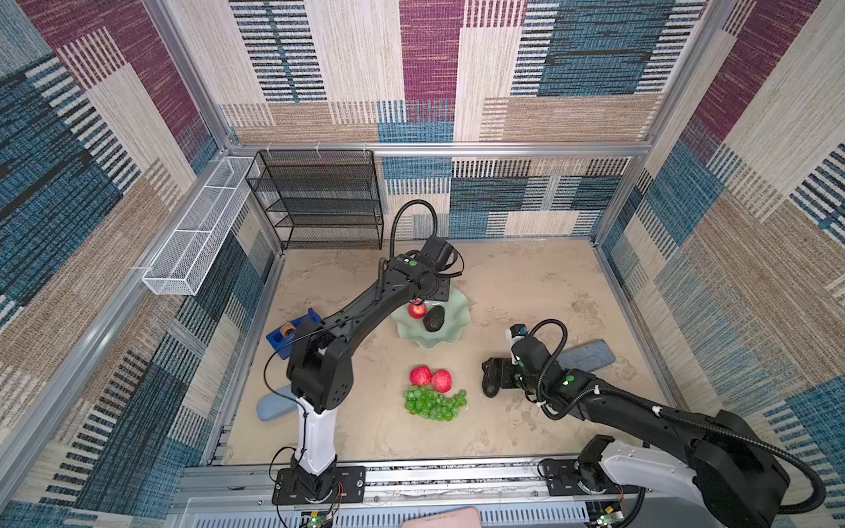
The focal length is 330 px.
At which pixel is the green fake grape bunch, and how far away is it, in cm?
(424, 401), 82.7 cm
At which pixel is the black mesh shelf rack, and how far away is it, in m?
(315, 199), 1.131 m
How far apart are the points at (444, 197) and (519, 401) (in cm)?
67.2
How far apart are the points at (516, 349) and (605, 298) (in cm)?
55.7
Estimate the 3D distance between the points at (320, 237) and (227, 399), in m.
0.603
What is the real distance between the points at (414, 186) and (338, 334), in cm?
71.0
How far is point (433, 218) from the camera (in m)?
0.787
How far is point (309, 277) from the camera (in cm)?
114.4
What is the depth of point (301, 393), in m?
0.547
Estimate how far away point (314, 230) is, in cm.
121.0
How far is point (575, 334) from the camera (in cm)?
99.3
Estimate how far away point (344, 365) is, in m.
0.502
